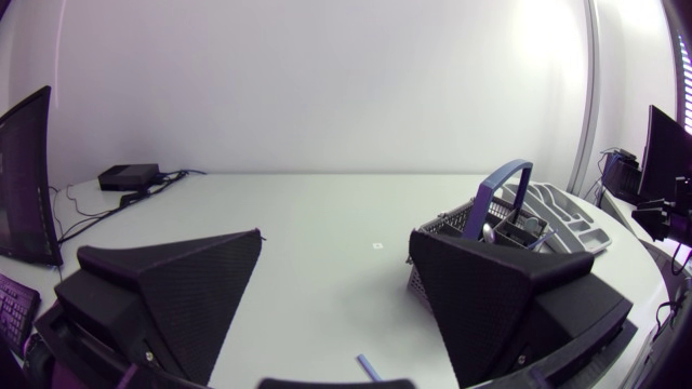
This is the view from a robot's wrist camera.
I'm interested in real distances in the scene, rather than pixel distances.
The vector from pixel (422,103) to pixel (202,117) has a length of 72 centimeters.
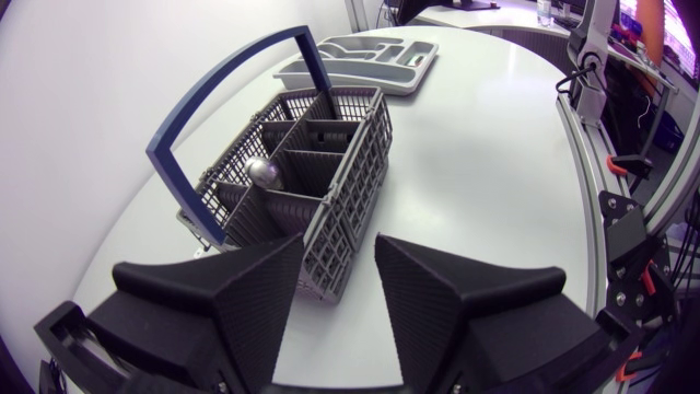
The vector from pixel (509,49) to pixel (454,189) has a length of 61 centimeters.
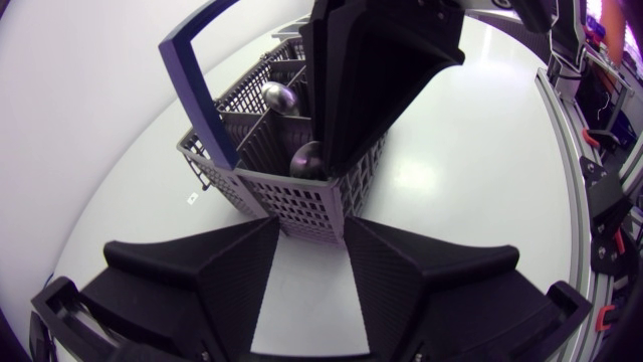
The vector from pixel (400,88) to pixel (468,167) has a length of 21 centimeters.
